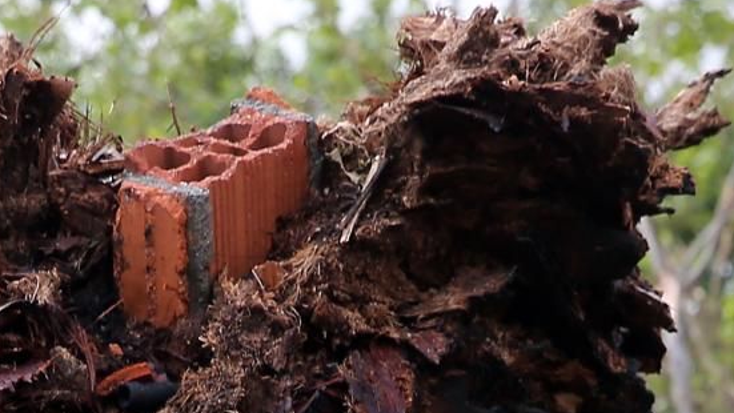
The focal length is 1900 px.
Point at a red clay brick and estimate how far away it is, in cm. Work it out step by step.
Location: (208, 205)
Edge pixels: (123, 304), (291, 109)
Apparent span = sqrt((291 - 123)**2 + (304 - 109)**2) = 257 px
Real span ~ 19.8 cm
Depth = focal length * real span / apparent span = 1900 * 19.8 / 257 = 146.4 cm
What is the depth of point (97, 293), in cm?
146.1
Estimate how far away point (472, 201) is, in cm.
144.2
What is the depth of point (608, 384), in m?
1.550
